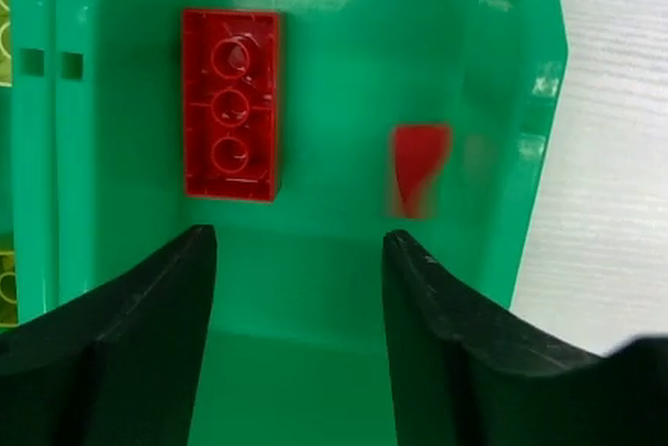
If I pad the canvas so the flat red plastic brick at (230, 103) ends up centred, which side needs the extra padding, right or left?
left
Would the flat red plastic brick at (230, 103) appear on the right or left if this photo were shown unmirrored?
left
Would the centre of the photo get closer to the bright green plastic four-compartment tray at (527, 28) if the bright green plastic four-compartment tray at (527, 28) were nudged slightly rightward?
no
